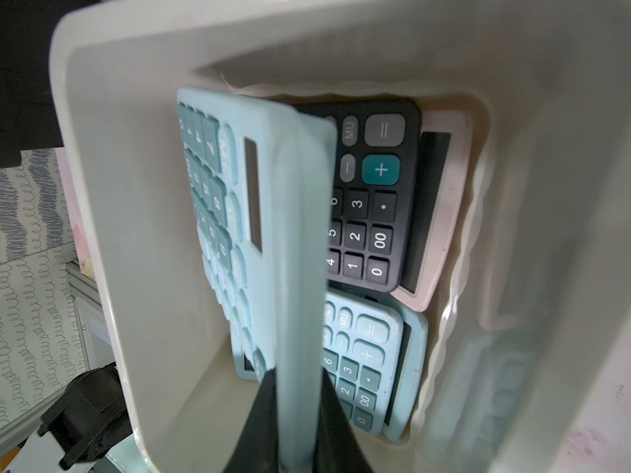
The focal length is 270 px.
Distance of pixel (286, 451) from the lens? 6.8 cm
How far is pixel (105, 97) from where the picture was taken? 12.5 cm
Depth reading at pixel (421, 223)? 16.9 cm
